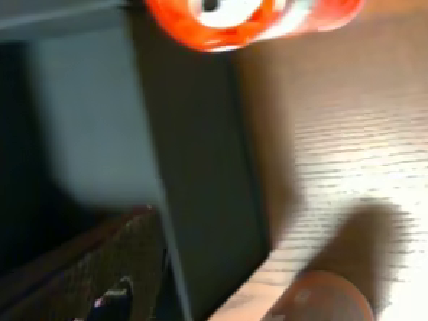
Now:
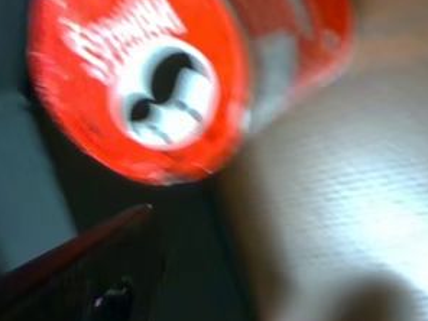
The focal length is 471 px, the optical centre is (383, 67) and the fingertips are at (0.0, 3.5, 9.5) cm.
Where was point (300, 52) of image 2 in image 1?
out of view
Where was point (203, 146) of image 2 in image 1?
[250, 25]
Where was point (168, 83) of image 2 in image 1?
out of view
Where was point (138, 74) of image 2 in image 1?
out of view
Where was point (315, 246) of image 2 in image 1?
[322, 170]
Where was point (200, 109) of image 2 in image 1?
[252, 0]
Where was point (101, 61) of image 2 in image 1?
out of view
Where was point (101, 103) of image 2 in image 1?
out of view
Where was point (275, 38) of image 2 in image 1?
out of view
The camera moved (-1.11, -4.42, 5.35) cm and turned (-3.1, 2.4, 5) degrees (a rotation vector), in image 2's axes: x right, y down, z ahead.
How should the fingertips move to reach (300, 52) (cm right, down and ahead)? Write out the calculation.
Match in image 1: out of view, so can't triangulate
Depth by eye ≈ 16.0 cm
Right of the camera = (x - centre x) * depth / focal length = (300 - 383) * 16.0 / 471 = -2.8 cm
Down from the camera = (y - centre y) * depth / focal length = (52 - 67) * 16.0 / 471 = -0.5 cm
Offset = (right, down, depth) - fingertips = (-2.8, -0.5, 16.0) - (0.0, 3.5, 9.5) = (-2.8, -4.0, 6.5) cm
Between the fingers? no
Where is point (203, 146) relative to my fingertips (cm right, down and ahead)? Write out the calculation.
Match in image 1: (250, 25)
Lens distortion: small
Corrected for the turn = (250, 25) rotated by (3.1, -2.4, -5) degrees = (223, 11)
Parallax in y = 11 - 146 = -135 px
Pixels from centre = 11 - 67 = -56 px
Depth = (focal length * move down - pixels from centre * move ahead) / parallax = (471 * (-4.42) - (-56) * 5.35) / (-135) = (-2081.82 - (-299.6)) / (-135) = -1782.22 / (-135) = 13.2 cm
Right of the camera = (x - centre x) * depth / focal length = (203 - 383) * 13.2 / 471 = -5.0 cm
Down from the camera = (y - centre y) * depth / focal length = (146 - 67) * 13.2 / 471 = 2.2 cm
Offset = (right, down, depth) - fingertips = (-5.0, 2.2, 13.2) - (0.0, 3.5, 9.5) = (-5.0, -1.3, 3.7) cm
Between the fingers? no
